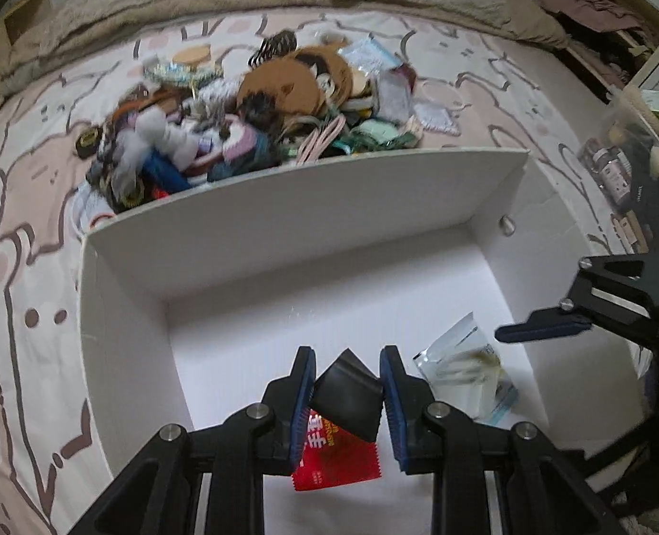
1. Pick the nearer of point (311, 509) and point (399, 94).
point (311, 509)
2. What distance separates point (464, 279) from the camera, in cm? Round it. Just the number.
26
3. What distance is point (411, 100) from the camera at, in cm? Round it. Just the number.
37
4. What's the camera depth reading for point (351, 117), in cm? Round it. Just the number.
32
5. Is point (193, 378) at less than 10 centimeters from the camera? True or false?
False
6. Quick one: depth of point (270, 322), in cm? Round it. Just the number.
22
7. What is the distance between point (399, 94) and point (193, 378), measured point to point, in cm? Round it. Just the number.
40
8. So how far is point (270, 322) from point (464, 279), in cm? Round it. Just the number.
18
